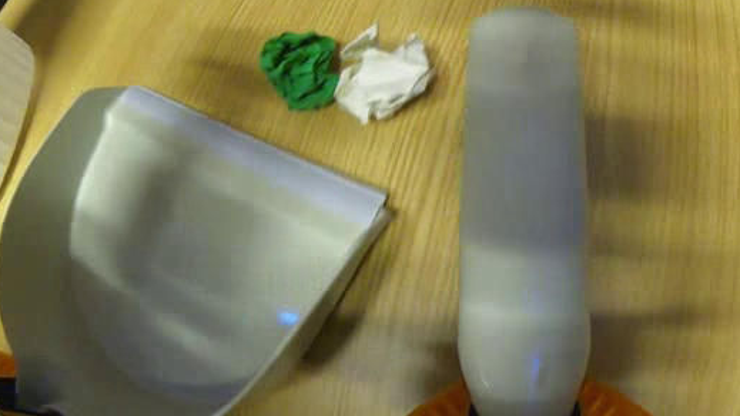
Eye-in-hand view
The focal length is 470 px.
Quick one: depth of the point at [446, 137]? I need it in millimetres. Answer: The camera is 181 mm from the point at [446, 137].
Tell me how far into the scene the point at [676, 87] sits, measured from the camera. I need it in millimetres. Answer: The camera is 150 mm from the point at [676, 87].
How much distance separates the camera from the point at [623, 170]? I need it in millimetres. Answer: 154 mm or so.
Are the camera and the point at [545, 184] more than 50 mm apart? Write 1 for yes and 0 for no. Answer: 1
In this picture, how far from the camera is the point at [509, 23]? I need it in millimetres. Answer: The point at [509, 23] sits about 124 mm away.
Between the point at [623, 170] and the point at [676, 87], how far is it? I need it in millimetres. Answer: roughly 49 mm
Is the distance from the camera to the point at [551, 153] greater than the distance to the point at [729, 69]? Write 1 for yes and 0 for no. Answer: 0
